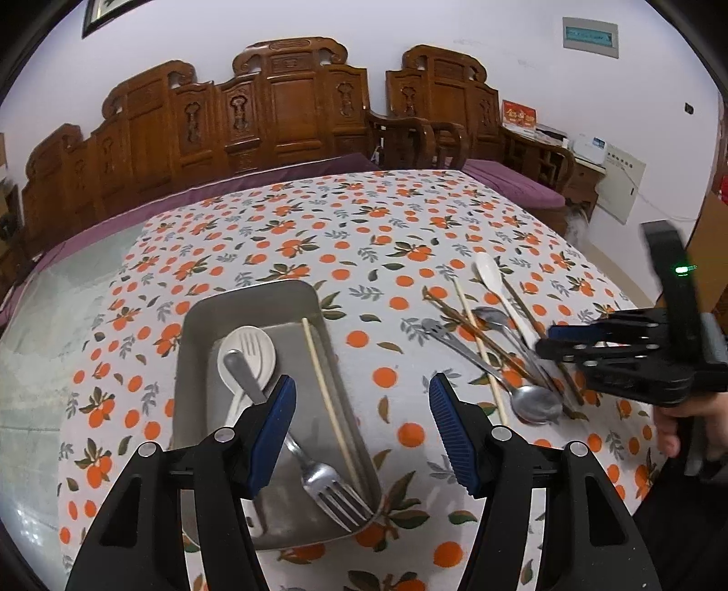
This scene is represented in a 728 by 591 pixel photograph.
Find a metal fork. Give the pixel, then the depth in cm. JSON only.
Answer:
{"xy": [332, 491], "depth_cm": 16.5}

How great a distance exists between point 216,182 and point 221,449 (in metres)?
1.230

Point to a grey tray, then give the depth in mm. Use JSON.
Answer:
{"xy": [200, 328], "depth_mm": 227}

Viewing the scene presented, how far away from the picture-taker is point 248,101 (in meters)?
0.898

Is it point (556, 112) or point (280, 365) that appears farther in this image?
point (556, 112)

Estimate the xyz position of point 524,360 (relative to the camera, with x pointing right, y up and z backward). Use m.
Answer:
(0.164, -0.052, -0.248)

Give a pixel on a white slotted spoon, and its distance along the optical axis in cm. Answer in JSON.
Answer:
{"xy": [248, 355], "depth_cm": 22.5}

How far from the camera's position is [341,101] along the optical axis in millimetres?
1016

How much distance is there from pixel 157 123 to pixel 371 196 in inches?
45.82

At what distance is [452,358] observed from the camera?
0.252 m

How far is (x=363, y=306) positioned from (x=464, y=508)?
0.219m

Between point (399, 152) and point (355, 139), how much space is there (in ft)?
1.183

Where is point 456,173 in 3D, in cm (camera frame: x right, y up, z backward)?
(26.2, 38.3, -69.1)

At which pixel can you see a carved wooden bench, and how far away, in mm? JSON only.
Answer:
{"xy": [282, 114], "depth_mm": 976}

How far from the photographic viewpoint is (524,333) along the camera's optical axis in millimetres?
265

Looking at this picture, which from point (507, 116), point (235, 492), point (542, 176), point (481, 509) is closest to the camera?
point (235, 492)

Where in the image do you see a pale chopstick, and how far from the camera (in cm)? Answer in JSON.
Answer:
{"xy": [327, 396], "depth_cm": 22.1}

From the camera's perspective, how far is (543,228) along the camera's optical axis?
1.551 feet

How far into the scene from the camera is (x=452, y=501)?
15.9 cm

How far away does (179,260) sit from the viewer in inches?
14.57

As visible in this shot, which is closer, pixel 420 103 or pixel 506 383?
pixel 506 383

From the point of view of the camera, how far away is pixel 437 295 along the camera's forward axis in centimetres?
31.5
